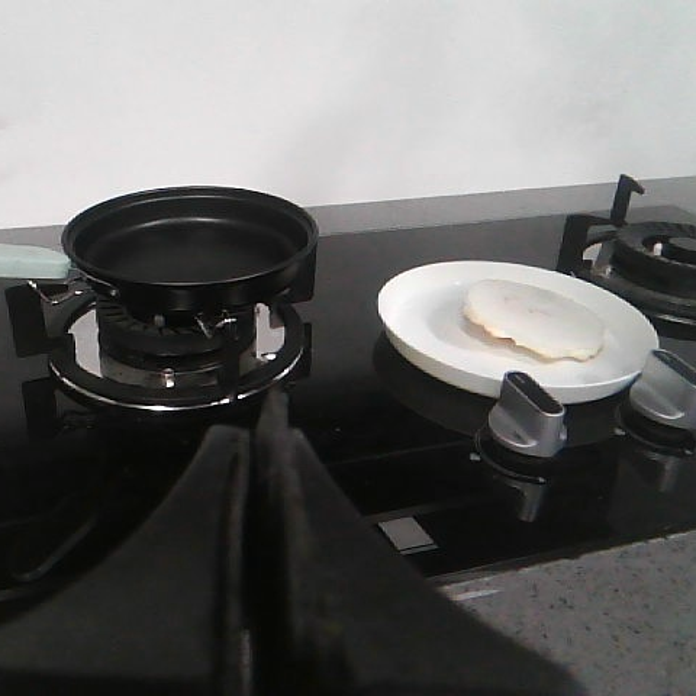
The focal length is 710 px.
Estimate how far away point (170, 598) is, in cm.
6.3
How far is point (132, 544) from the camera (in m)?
0.076
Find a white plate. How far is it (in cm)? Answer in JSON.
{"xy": [421, 300], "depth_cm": 55.3}
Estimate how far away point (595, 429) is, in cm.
42.4
